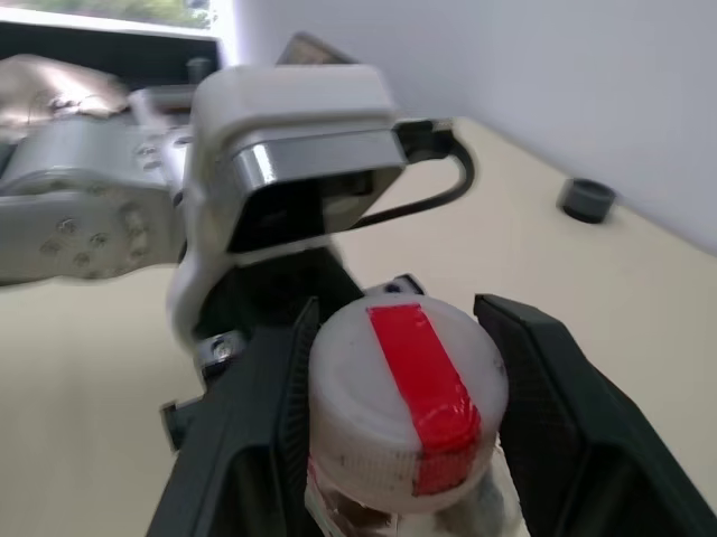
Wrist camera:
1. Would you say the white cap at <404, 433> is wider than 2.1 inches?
No
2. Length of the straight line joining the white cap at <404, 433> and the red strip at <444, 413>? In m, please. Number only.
0.007
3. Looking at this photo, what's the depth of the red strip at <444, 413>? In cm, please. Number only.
7.2
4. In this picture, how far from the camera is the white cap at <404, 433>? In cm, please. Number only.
7.0
